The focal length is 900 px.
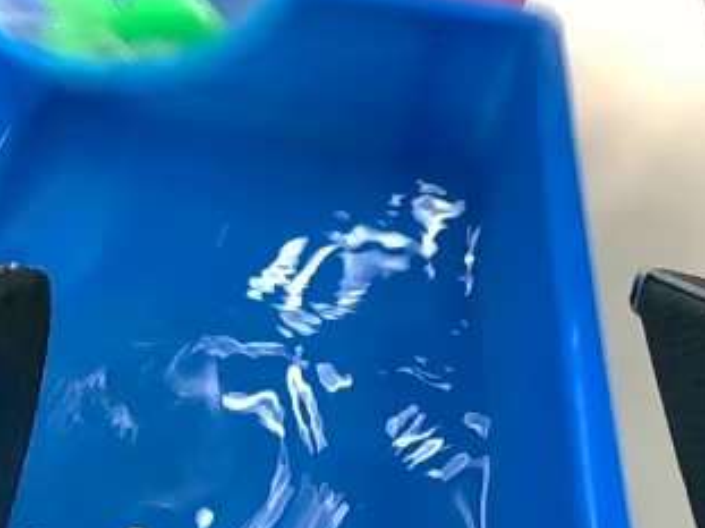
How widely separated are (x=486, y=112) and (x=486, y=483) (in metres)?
0.129

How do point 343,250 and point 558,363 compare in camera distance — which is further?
point 343,250

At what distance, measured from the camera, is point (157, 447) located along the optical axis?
0.761ft

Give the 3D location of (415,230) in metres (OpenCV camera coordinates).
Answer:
(0.021, -0.011, 0.301)

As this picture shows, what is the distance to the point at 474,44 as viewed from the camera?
29.6cm

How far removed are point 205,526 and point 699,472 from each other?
0.513 ft

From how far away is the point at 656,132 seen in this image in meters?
0.380

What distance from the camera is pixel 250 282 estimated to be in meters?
0.274

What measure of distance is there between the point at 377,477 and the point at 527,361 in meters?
0.050

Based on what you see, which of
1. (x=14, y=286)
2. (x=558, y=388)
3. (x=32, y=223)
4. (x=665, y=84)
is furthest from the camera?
(x=665, y=84)

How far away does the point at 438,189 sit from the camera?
31.7cm

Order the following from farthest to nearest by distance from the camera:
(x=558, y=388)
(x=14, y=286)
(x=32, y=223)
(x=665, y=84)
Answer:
(x=665, y=84), (x=32, y=223), (x=558, y=388), (x=14, y=286)

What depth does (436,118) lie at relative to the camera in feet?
1.011

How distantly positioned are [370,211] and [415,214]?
0.052ft

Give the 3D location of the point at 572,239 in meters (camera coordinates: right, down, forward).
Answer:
(0.055, -0.006, 0.226)

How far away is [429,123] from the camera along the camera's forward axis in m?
0.309

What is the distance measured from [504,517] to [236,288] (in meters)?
0.103

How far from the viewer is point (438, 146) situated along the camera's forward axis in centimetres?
31.4

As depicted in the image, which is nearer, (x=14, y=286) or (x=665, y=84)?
(x=14, y=286)

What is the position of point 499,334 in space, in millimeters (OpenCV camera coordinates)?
(41, 20, 255)

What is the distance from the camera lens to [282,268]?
0.918 feet

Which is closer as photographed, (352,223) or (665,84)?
(352,223)

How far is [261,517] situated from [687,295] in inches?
6.18
